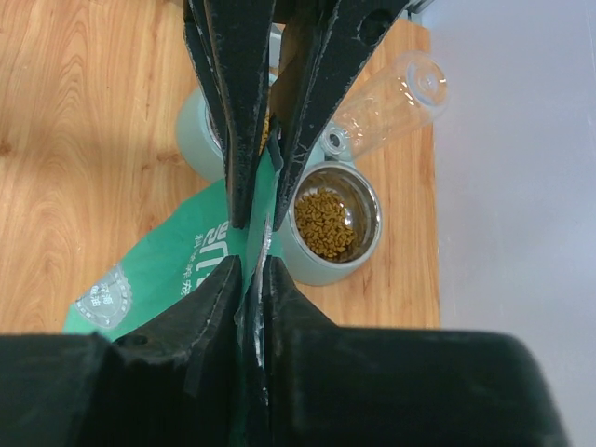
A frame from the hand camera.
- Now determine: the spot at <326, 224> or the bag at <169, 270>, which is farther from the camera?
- The spot at <326, 224>.
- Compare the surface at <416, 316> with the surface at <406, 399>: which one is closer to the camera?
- The surface at <406, 399>.
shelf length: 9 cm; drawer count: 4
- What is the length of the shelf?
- 9 cm
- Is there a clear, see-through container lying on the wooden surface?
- Yes, a clear container is lying on its side on the wood.
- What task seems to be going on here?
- The gripper seems to be handling a bag near a feeder-like item with brown pellets in a bowl.
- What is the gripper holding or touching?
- A green bag
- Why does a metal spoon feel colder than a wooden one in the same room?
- Metal conducts heat away from your hand faster than wood does.
